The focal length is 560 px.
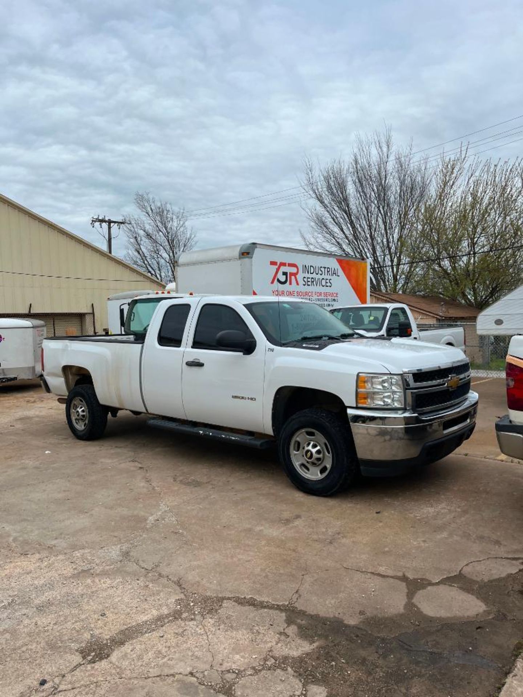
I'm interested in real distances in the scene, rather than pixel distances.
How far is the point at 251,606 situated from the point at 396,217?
1268 inches

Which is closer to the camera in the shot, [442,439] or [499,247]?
[442,439]

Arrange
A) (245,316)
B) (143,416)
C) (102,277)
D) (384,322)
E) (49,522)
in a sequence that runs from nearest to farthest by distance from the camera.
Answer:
1. (49,522)
2. (245,316)
3. (143,416)
4. (384,322)
5. (102,277)

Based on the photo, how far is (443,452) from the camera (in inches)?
209

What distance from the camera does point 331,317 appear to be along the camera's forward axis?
6.77 m

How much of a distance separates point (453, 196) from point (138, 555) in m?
26.5

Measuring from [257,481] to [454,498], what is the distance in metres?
1.97

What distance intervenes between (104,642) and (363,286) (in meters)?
13.3

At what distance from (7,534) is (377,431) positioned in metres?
3.22

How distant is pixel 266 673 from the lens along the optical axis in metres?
2.77

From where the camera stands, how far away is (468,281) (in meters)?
27.3

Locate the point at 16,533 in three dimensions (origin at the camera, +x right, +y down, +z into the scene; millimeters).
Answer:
(-2039, 1540, 4668)

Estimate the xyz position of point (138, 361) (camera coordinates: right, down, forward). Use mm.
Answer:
(-1525, 165, 6965)

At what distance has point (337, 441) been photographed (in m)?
5.06

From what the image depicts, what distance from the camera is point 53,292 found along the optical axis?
77.7 ft

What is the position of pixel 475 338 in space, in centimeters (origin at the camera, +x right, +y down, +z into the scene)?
(717, -35, 1875)

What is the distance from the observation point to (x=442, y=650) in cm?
295

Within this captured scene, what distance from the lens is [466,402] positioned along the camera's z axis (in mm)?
5680

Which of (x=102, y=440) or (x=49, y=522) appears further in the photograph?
(x=102, y=440)

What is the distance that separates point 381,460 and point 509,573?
139 centimetres

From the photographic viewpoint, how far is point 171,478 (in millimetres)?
6125

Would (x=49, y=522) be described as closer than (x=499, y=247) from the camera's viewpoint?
Yes

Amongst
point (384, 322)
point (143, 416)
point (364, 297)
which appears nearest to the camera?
point (143, 416)
